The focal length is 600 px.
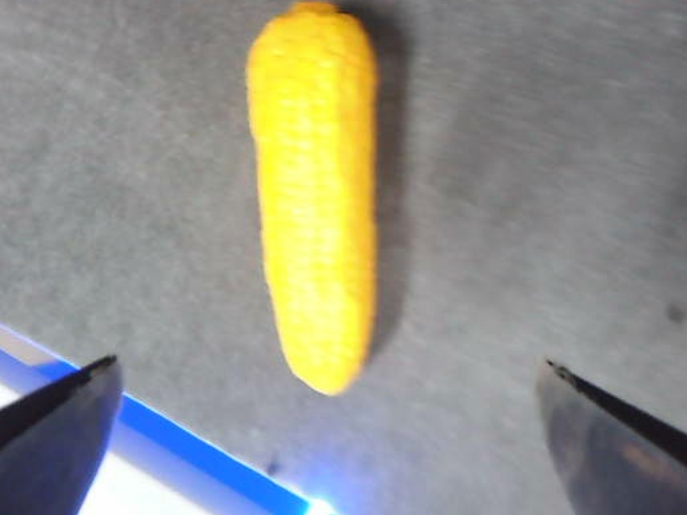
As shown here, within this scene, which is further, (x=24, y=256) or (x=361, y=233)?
(x=24, y=256)

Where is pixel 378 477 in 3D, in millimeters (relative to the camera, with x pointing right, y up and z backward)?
(14, -89, -243)

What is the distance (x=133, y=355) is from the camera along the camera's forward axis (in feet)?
0.87

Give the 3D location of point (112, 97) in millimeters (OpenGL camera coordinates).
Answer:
(-98, 68, -255)

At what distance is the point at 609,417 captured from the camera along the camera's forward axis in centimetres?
10.6

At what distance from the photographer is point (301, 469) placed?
251mm

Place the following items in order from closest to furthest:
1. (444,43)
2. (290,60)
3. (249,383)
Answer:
(290,60), (444,43), (249,383)

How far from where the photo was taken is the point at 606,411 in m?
0.11

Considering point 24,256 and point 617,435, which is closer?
point 617,435

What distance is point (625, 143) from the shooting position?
0.21 m

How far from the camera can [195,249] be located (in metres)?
0.25

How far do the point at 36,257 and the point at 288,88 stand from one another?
0.498 feet

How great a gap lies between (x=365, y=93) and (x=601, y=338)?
12.1 centimetres

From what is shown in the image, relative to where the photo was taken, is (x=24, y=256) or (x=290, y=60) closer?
(x=290, y=60)

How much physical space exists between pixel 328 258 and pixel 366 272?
1.6cm

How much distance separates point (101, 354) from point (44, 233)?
6.0 centimetres

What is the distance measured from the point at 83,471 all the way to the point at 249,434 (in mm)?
150

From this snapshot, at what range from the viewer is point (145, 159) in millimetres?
254

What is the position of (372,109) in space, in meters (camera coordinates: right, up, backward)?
(0.010, 0.051, -0.208)

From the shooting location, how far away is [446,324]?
23.1 centimetres

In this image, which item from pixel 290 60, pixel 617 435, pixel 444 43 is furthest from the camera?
pixel 444 43

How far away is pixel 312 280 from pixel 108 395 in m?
0.10

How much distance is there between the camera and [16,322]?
0.28 meters
